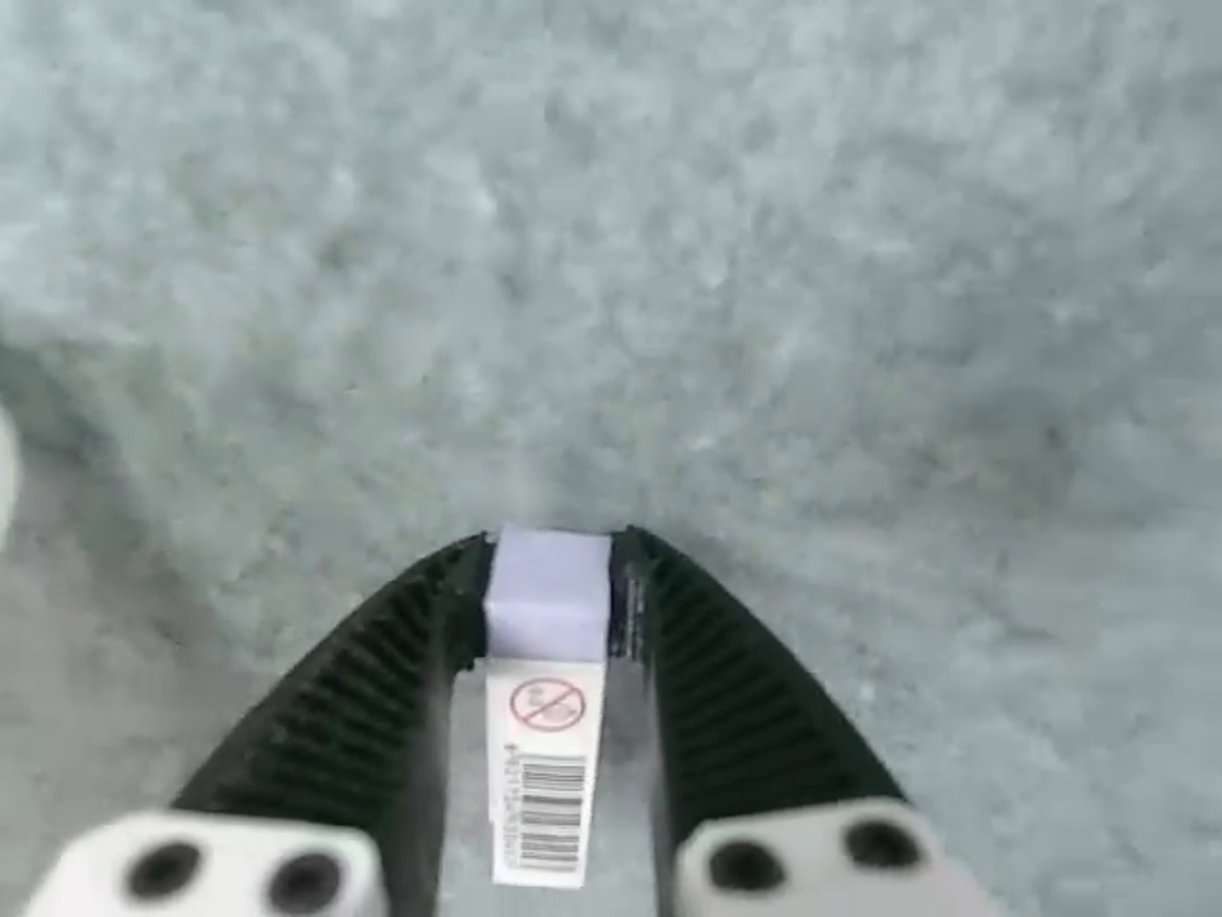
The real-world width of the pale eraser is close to seventeen millimetres.
